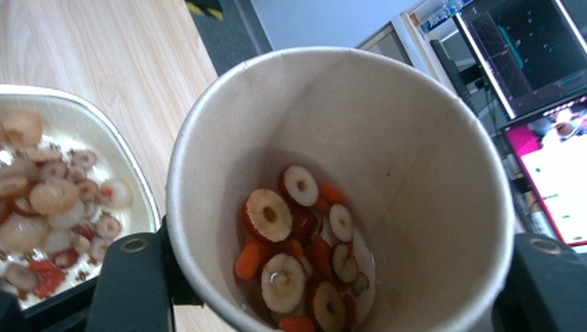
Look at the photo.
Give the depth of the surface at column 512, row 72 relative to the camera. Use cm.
138.2 cm

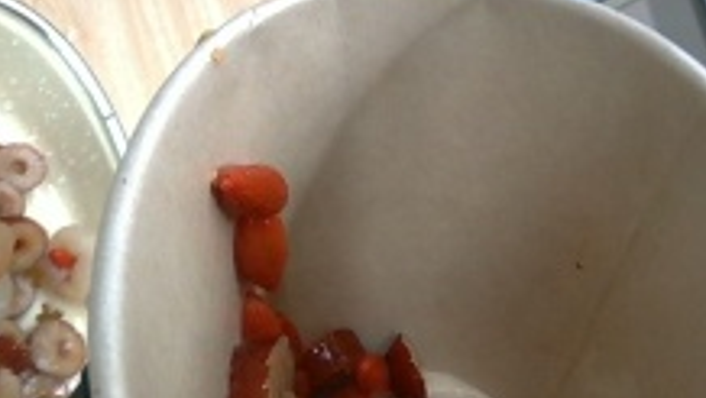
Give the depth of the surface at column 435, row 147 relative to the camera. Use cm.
11.7 cm

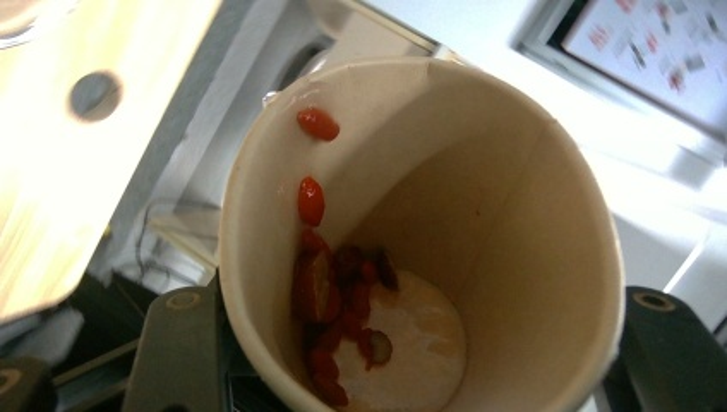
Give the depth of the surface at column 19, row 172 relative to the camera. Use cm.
30.2 cm

